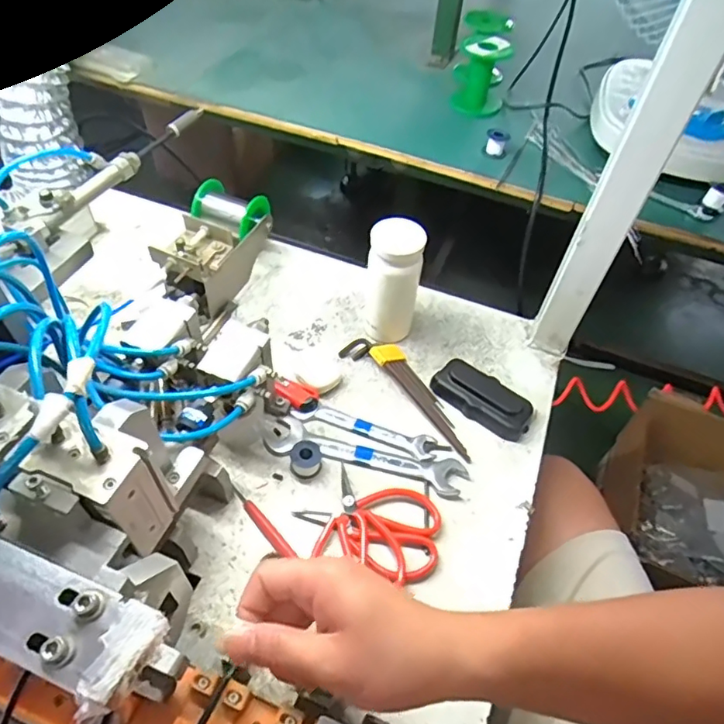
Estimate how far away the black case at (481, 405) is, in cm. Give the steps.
Opposite edges: (439, 370), (528, 429)
True size parallel to the image plane: about 11.4 cm
Size in the image = sqrt((528 - 439)^2 + (429 - 370)^2) = 107 px
Focal length: about 540 px
Distance from the camera = focal length * true size / size in the image = 540 * 11.4 / 107 = 57.5 cm
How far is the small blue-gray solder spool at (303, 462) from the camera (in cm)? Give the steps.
Opposite edges: (305, 440), (305, 479)
True size parallel to the image plane: about 3.8 cm
Size in the image = 479 - 440 = 39 px
Distance from the camera = focal length * true size / size in the image = 540 * 3.8 / 39 = 52.6 cm
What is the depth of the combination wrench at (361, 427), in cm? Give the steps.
Opposite edges: (304, 404), (449, 450)
True size parallel to the image plane: about 15.6 cm
Size in the image = sqrt((449 - 304)^2 + (450 - 404)^2) = 152 px
Distance from the camera = focal length * true size / size in the image = 540 * 15.6 / 152 = 55.4 cm
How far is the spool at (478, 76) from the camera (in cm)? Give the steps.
Opposite edges: (490, 35), (473, 116)
True size parallel to the image plane: about 10.5 cm
Size in the image = sqrt((490 - 473)^2 + (116 - 35)^2) = 83 px
Distance from the camera = focal length * true size / size in the image = 540 * 10.5 / 83 = 68.3 cm
